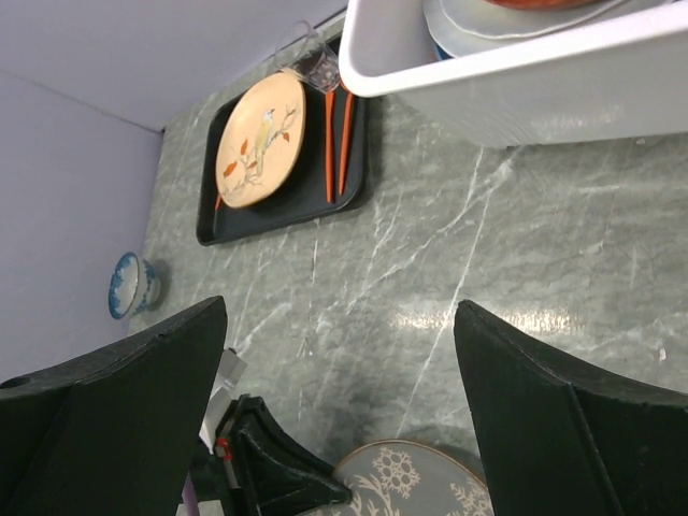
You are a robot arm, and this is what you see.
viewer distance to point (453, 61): 22.4 centimetres
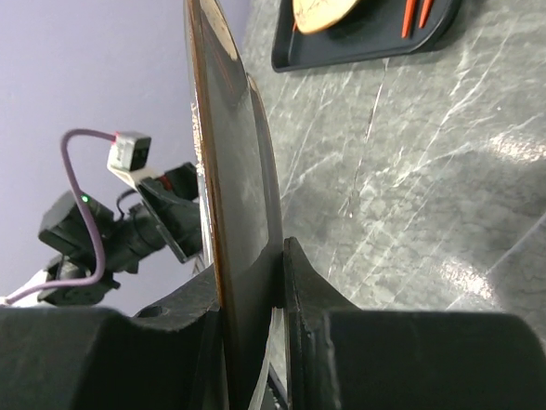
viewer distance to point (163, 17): 74.4 centimetres
